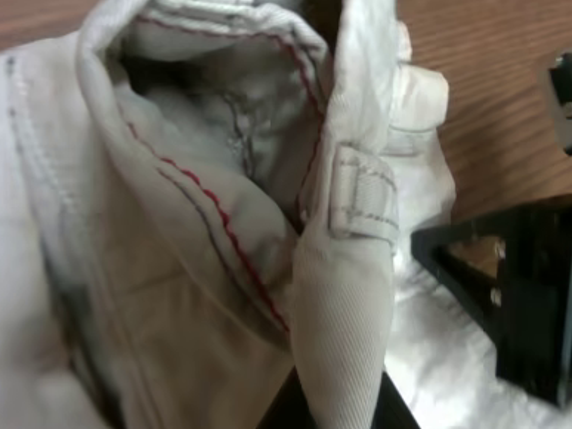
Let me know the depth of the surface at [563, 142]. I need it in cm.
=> Roughly 17.6 cm.
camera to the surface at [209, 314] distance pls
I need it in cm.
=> 21.1 cm or so.
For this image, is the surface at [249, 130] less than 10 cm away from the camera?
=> no
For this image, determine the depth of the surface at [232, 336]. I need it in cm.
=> About 21.0 cm.
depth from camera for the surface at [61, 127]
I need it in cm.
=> Close to 22.7 cm.
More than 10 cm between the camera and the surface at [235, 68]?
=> yes
